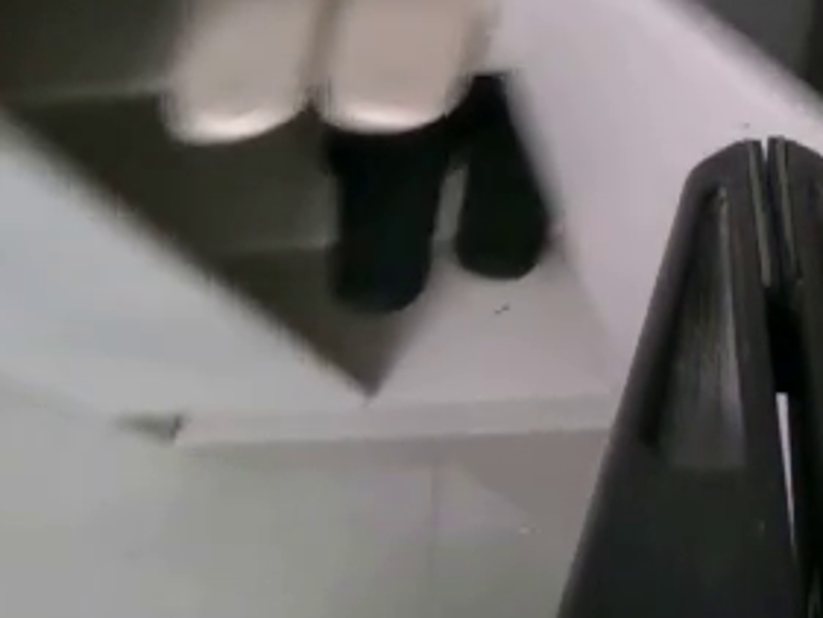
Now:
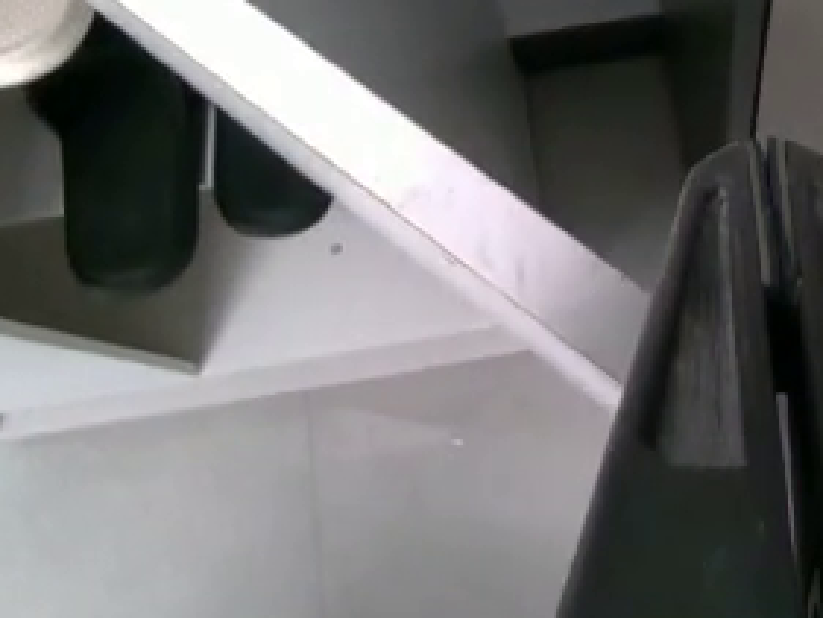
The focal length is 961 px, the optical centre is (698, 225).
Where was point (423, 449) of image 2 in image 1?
[537, 505]
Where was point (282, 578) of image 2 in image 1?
[394, 606]
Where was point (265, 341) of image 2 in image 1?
[426, 382]
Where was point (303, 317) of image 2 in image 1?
[461, 368]
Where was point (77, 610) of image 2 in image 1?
[210, 610]
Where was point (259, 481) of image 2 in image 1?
[387, 515]
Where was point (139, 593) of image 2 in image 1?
[266, 601]
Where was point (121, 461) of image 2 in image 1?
[269, 481]
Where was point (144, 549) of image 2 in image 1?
[279, 562]
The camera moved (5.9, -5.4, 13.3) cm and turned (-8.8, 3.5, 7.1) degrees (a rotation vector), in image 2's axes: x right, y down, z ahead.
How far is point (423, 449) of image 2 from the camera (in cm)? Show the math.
Same point in image 1: (537, 505)
Lens distortion: small
Corrected for the turn = (537, 505) rotated by (8.8, -3.5, -7.1) degrees = (509, 374)
Disparity in x = 509 - 423 = 86 px
Pixels from centre = 509 - 698 = -189 px
Depth = (focal length * move right - pixels from centre * move ahead) / disparity = (961 * 5.9 - (-189) * 13.3) / 86 = (5669.9 - (-2513.7)) / 86 = 8183.6 / 86 = 95.2 cm
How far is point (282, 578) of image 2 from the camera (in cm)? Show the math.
Same point in image 1: (394, 606)
Lens distortion: small
Corrected for the turn = (394, 606) rotated by (8.8, -3.5, -7.1) degrees = (385, 486)
Disparity in x = 385 - 282 = 103 px
Pixels from centre = 385 - 698 = -313 px
Depth = (focal length * move right - pixels from centre * move ahead) / disparity = (961 * 5.9 - (-313) * 13.3) / 103 = (5669.9 - (-4162.9)) / 103 = 9832.8 / 103 = 95.5 cm
